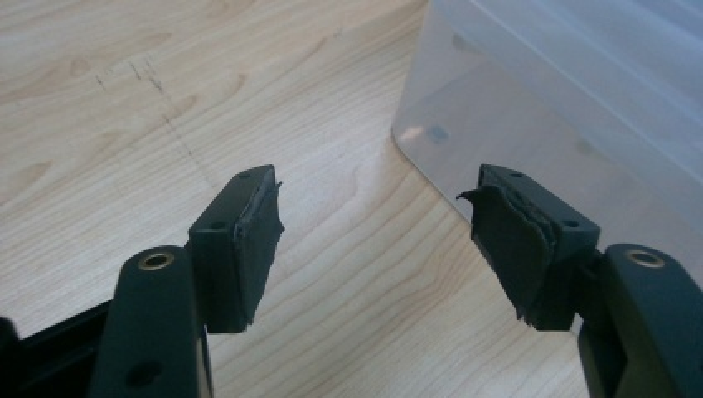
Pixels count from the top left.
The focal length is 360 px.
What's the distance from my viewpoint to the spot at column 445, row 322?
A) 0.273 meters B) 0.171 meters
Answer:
B)
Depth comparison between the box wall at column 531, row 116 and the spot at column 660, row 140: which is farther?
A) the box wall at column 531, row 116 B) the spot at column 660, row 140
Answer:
A)
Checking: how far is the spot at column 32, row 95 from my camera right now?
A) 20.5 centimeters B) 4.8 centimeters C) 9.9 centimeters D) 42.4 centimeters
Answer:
A)
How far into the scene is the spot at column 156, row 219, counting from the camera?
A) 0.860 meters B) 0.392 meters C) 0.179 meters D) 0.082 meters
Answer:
C)
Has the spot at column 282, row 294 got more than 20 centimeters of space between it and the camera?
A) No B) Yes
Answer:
A)
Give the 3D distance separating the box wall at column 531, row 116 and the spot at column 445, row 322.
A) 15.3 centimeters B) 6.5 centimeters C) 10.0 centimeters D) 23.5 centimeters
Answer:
C)
